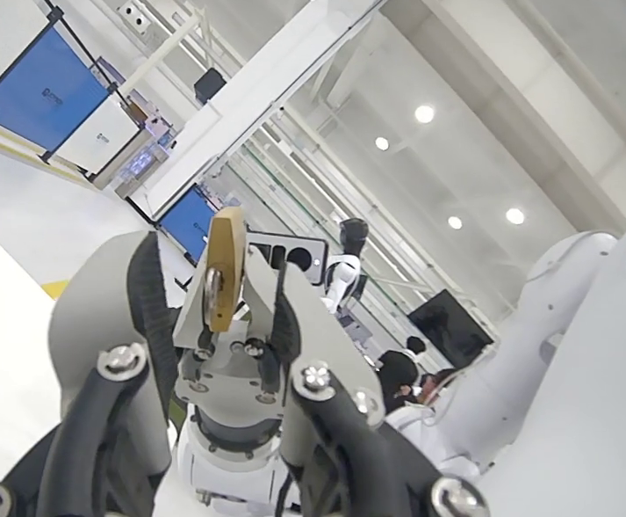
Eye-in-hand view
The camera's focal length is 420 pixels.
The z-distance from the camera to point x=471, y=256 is 7.80 meters.
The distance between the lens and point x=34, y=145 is 3.99 meters.
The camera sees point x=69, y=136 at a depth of 4.32 meters.
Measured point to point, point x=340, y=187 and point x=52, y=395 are 7.10 meters apart.
